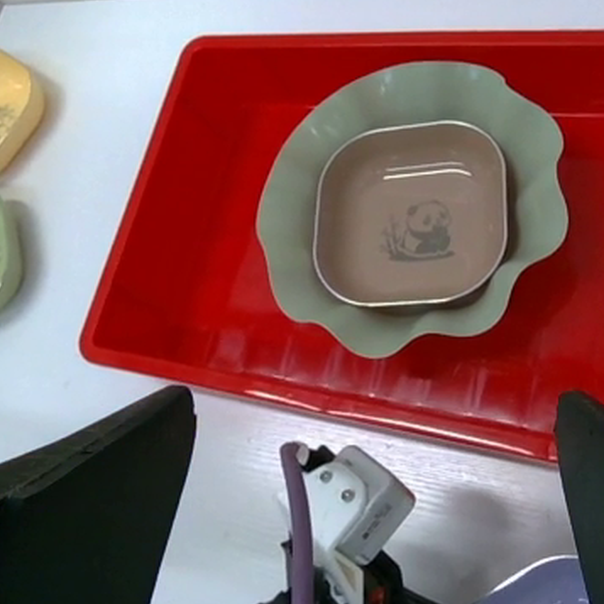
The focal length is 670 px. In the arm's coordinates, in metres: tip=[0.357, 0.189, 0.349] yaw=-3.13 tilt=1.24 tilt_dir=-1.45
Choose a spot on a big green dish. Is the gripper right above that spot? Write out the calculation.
Big green dish: pixel (428, 90)
Where the gripper would land: (550, 506)
Offset right in the image ≈ -0.059 m
Offset up in the image ≈ 0.298 m
Image right, in the arm's axes = (cos(yaw), sin(yaw)) = (cos(-3.13), sin(-3.13)) = (-1.000, -0.012)
Image up, in the arm's axes = (-sin(yaw), cos(yaw)) = (0.012, -1.000)
Move = offset right · image right + offset up · image up = -0.059 · (-1.000, -0.012) + 0.298 · (0.012, -1.000) = (0.063, -0.297) m
Target = tip + move = (0.357, 0.189) + (0.063, -0.297) = (0.420, -0.108) m
Distance to move = √(0.063² + (-0.297)²) = 0.304 m
Lined up (within 0.02 m)? 0.304 ≥ 0.02, so no
